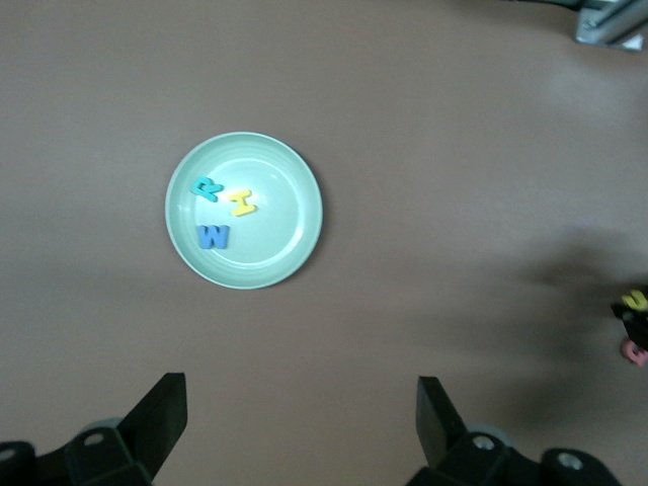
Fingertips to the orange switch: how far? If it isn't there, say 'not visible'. not visible
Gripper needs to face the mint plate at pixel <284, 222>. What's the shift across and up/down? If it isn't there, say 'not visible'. left: 47 millimetres, then up: 64 millimetres
